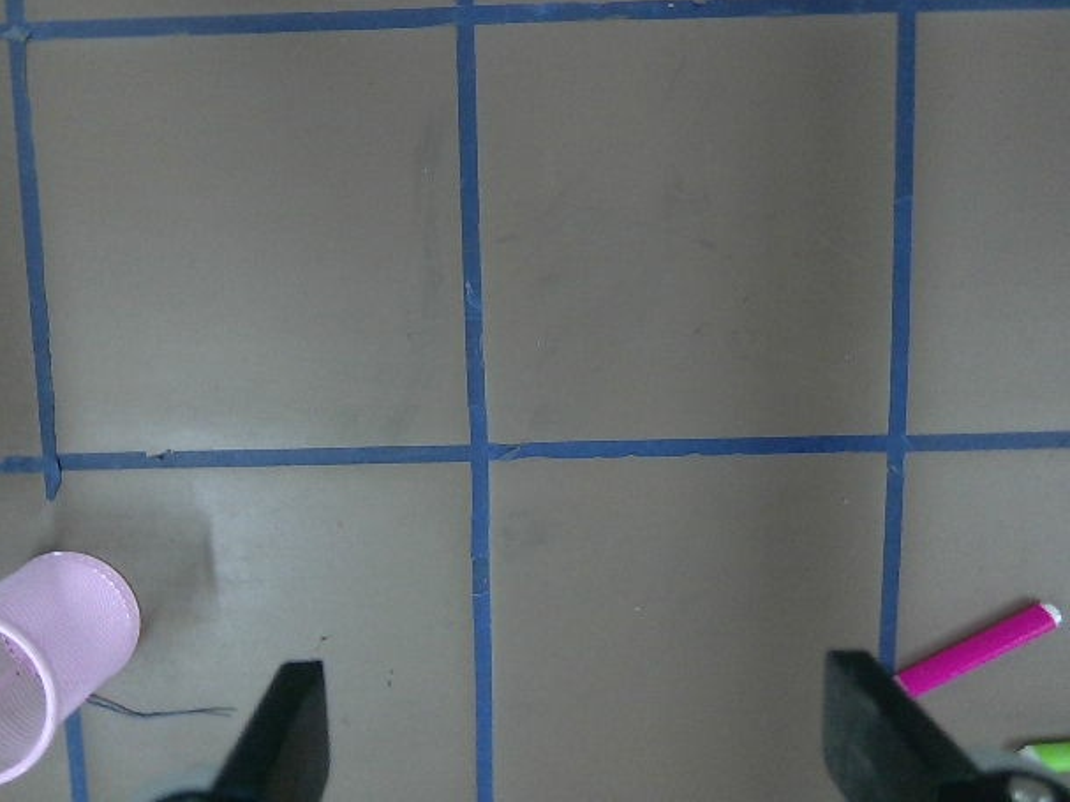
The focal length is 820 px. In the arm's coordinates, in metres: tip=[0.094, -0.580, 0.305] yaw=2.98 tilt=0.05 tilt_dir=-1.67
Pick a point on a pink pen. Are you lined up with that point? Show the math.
Pink pen: pixel (1040, 617)
Going straight down, the gripper lands at: (534, 448)
Offset right in the image ≈ 0.290 m
Offset up in the image ≈ -0.105 m
Image right, in the arm's axes = (cos(yaw), sin(yaw)) = (cos(2.98), sin(2.98)) = (-0.987, 0.161)
Image up, in the arm's axes = (-sin(yaw), cos(yaw)) = (-0.161, -0.987)
Move = offset right × image right + offset up × image up = 0.290 × (-0.987, 0.161) + (-0.105) × (-0.161, -0.987) = (-0.269, 0.150) m
New position = tip + move = (0.094, -0.580) + (-0.269, 0.150) = (-0.175, -0.430) m
Length of the move = √((-0.269)² + 0.150²) = 0.308 m
Lined up (within 0.02 m)? 0.308 ≥ 0.02, so no
